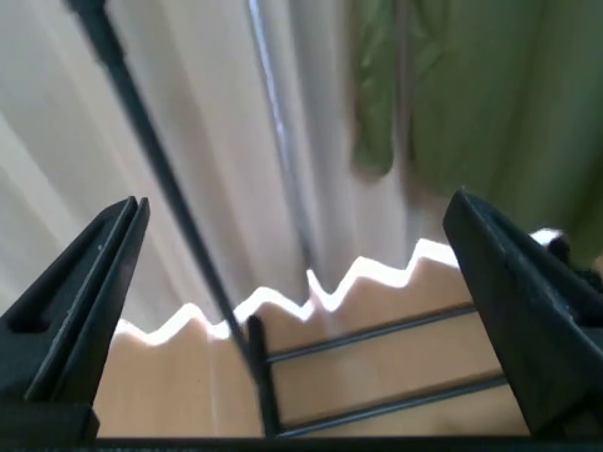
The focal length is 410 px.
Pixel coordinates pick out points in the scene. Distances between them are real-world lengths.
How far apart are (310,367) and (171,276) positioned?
14.65 inches

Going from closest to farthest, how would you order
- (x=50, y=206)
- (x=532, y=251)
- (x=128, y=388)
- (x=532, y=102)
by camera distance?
(x=532, y=251), (x=532, y=102), (x=50, y=206), (x=128, y=388)

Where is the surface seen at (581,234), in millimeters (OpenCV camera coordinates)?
(370, 11, 578)

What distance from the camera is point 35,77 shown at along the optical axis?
53.7cm

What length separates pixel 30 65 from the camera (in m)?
0.526

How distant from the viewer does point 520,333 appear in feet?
0.394

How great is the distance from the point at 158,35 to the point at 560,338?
60.0 cm

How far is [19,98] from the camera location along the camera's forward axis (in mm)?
539

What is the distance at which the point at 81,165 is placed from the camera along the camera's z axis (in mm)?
647

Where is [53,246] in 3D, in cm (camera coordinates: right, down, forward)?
(-48.8, 4.0, 76.3)

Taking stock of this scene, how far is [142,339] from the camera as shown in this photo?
39.33 inches

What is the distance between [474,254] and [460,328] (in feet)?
2.793

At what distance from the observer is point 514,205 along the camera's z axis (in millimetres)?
600

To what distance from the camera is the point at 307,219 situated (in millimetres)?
821

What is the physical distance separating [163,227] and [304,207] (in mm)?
277

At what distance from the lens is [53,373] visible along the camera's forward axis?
0.086 m

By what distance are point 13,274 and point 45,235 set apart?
0.390ft

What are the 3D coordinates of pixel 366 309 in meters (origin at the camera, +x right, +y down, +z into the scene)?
(0.148, 0.196, 0.983)

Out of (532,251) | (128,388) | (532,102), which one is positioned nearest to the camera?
(532,251)

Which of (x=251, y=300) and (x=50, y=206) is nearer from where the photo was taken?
(x=50, y=206)

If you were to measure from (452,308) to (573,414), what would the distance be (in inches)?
35.48

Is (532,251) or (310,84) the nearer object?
(532,251)

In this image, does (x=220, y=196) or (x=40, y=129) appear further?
(x=220, y=196)
